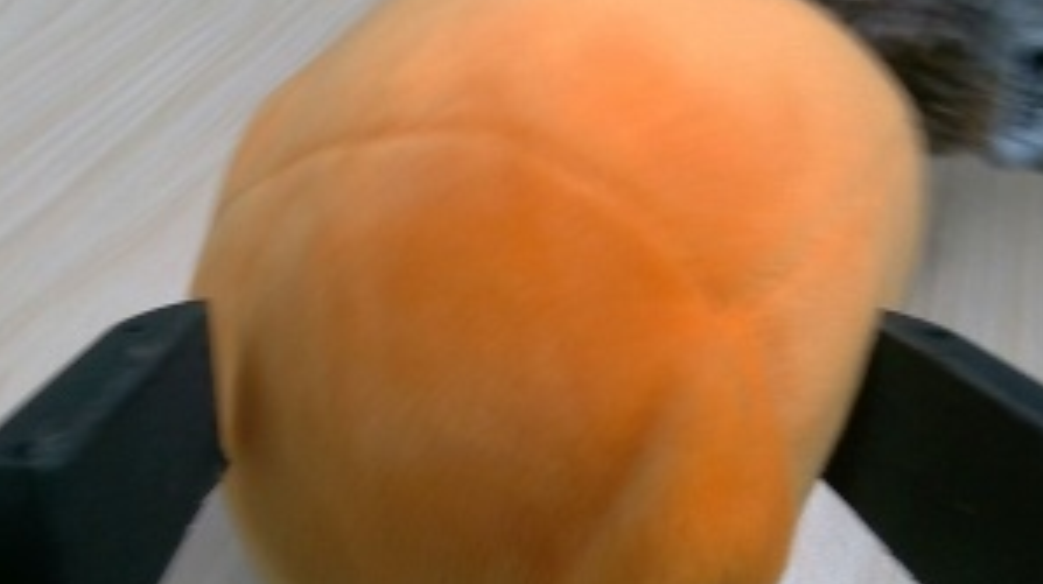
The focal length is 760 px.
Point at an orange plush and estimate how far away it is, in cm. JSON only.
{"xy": [568, 229], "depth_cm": 7.4}
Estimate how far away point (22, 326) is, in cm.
18.9
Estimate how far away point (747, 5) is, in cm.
9.6
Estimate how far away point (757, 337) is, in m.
0.074
